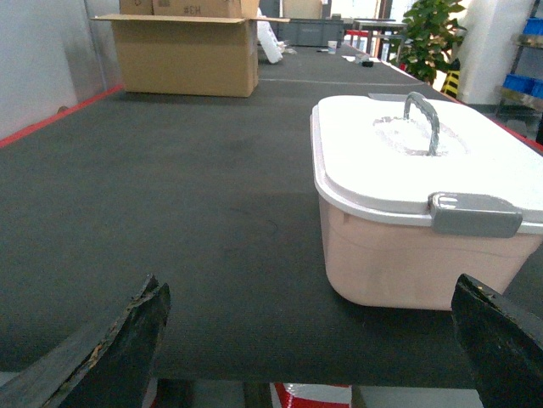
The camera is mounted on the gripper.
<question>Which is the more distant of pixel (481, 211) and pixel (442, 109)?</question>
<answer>Pixel (442, 109)</answer>
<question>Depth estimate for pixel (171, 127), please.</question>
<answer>About 912 mm</answer>
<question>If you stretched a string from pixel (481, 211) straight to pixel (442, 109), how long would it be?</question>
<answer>About 294 mm</answer>
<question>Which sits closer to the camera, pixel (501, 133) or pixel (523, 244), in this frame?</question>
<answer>Pixel (523, 244)</answer>
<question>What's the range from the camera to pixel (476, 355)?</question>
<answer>About 90 mm</answer>
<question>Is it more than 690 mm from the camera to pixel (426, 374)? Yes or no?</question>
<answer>No</answer>
